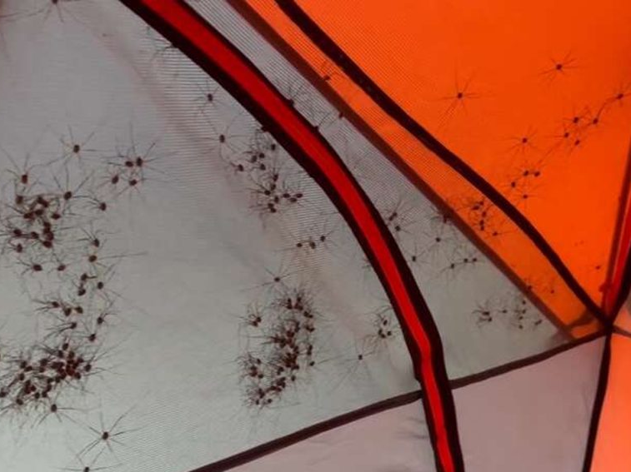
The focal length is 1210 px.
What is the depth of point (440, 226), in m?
1.13
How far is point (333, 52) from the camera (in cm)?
97.8
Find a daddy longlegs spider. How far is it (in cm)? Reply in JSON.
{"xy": [107, 434], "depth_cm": 102.5}
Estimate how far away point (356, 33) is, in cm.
97.9
